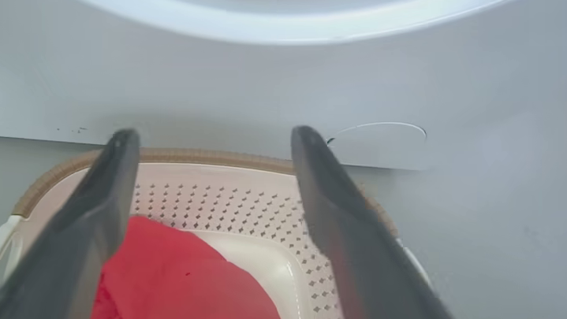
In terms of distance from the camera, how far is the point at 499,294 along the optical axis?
0.524m

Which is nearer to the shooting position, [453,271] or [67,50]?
[67,50]

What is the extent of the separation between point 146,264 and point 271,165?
15.7cm

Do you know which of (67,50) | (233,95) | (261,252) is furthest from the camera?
(261,252)

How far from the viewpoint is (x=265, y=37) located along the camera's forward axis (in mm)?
284

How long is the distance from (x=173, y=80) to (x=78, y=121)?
13.0 centimetres

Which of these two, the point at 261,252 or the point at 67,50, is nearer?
the point at 67,50

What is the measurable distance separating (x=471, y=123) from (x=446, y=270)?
7.68 inches

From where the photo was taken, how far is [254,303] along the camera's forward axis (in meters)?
0.364

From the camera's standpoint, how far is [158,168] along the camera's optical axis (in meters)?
0.324

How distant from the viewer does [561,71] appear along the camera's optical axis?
1.145 ft

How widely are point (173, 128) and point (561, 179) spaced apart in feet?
1.916

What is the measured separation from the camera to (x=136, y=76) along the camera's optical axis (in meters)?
0.311

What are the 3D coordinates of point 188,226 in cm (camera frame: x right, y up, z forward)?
(-10.1, -7.2, 41.5)

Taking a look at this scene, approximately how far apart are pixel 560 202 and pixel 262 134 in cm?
47.2

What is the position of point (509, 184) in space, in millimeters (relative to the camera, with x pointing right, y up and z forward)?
(319, -34, 611)

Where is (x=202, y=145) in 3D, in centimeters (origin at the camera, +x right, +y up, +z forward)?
(-9.2, 1.5, 43.3)

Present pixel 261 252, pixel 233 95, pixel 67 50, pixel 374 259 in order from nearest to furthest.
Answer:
pixel 374 259, pixel 67 50, pixel 233 95, pixel 261 252

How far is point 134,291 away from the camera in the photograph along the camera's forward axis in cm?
34.2

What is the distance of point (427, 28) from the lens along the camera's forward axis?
28.5 cm

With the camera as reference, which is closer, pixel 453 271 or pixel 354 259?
pixel 354 259

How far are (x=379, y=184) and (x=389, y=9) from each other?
0.979 ft

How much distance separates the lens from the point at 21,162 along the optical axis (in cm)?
41.2
